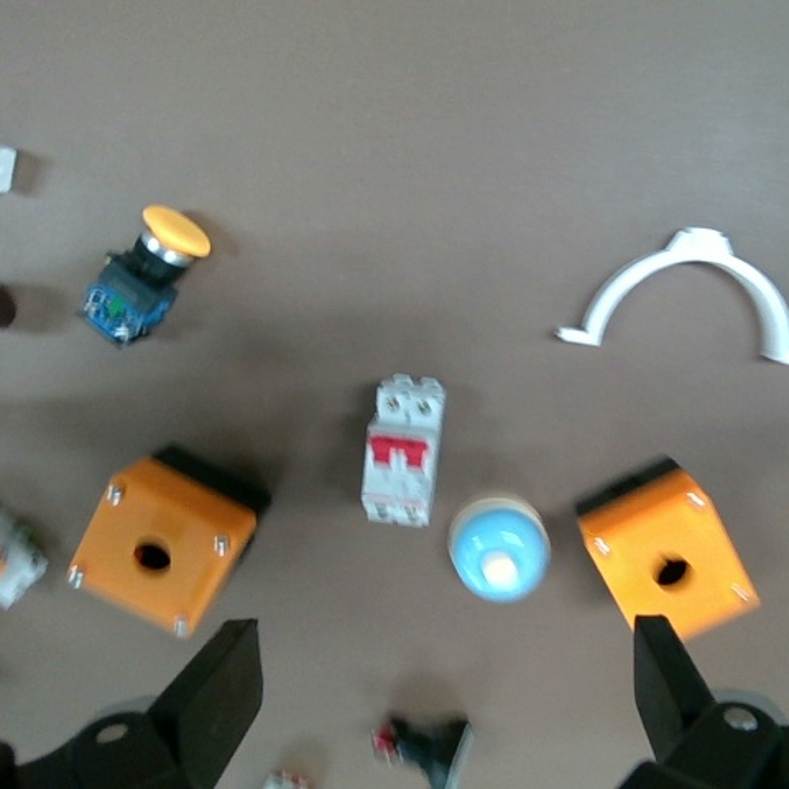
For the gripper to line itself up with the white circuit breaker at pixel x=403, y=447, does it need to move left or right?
left
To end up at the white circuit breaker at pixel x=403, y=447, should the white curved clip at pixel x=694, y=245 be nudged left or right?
left
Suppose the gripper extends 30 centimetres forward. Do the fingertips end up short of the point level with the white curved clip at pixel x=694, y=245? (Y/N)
N
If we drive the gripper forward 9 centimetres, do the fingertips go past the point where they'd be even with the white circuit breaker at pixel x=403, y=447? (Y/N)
N
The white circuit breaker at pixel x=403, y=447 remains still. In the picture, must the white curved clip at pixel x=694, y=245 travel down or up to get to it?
down
